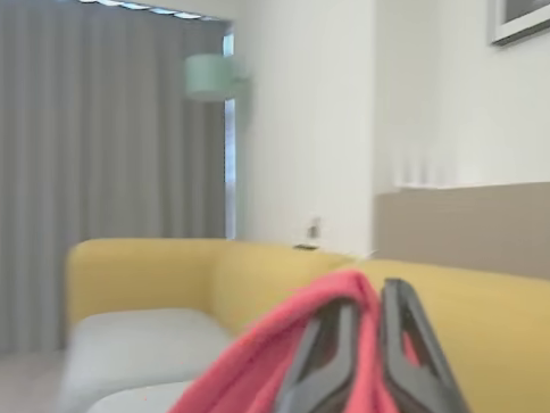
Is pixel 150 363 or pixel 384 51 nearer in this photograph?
pixel 150 363

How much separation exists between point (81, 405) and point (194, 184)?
7.341ft

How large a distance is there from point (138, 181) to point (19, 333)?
3.607 ft

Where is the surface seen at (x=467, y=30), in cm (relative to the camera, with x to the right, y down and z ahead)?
(67.9, -62.4, 193.4)

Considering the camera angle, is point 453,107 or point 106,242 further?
point 106,242

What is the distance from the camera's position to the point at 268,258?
2099mm

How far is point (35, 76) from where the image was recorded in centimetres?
345.8

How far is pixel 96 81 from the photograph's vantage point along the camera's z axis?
3.568 m

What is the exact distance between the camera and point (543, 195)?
1.193 m

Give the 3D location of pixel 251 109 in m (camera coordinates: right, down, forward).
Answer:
(-0.121, -0.550, 3.314)

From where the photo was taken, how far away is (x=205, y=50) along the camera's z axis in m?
3.814

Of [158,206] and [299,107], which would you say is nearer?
[299,107]

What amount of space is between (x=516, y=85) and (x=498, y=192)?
0.533 metres

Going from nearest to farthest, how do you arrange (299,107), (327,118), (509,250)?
(509,250), (327,118), (299,107)

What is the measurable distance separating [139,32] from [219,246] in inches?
62.63

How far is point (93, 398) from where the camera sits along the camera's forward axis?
5.179 ft

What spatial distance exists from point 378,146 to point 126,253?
1.476 m

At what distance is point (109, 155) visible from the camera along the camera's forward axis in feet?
11.700

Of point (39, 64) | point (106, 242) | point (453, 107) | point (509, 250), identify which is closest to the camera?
point (509, 250)

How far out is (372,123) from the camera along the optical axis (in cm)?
197.4

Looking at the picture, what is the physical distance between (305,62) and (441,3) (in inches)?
27.55

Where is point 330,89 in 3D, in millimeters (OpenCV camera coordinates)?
(229, -474, 2302)

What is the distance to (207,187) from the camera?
3.756 m
